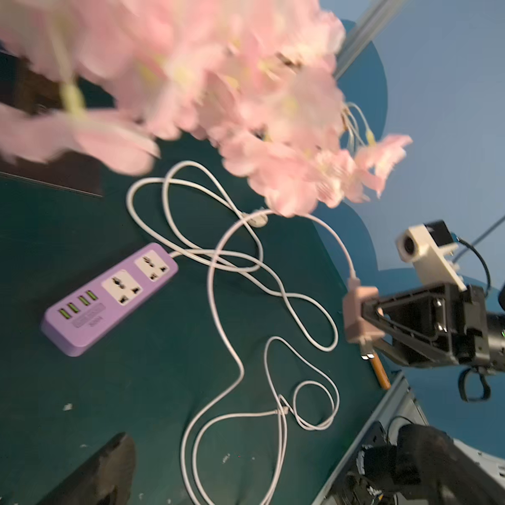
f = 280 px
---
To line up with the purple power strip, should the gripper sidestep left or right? Left.
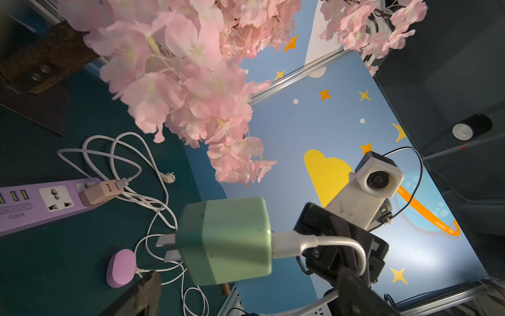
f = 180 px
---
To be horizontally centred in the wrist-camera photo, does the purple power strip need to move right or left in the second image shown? Right.
